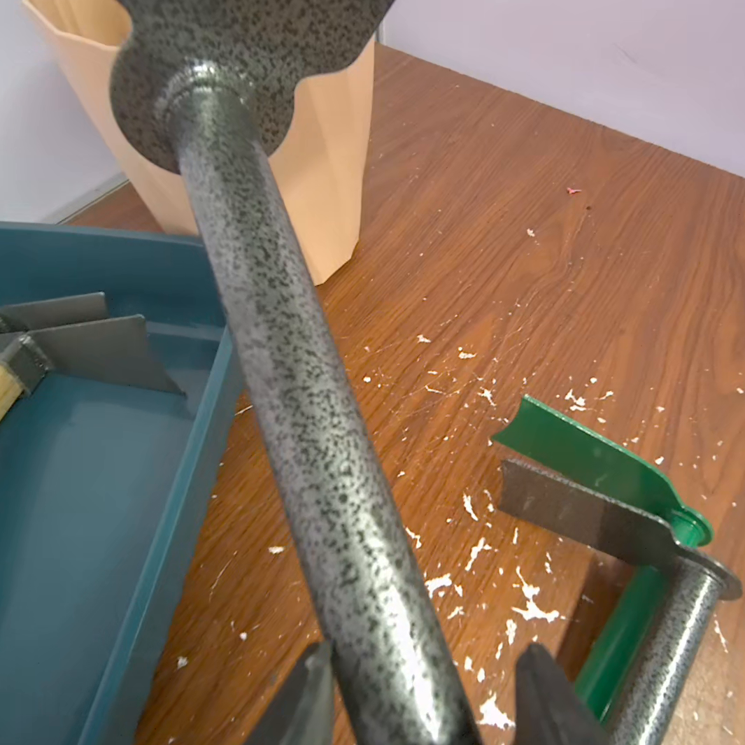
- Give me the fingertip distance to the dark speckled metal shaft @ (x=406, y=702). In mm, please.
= 18
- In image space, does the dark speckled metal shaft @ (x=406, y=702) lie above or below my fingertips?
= below
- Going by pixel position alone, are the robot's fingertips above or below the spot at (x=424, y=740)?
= above
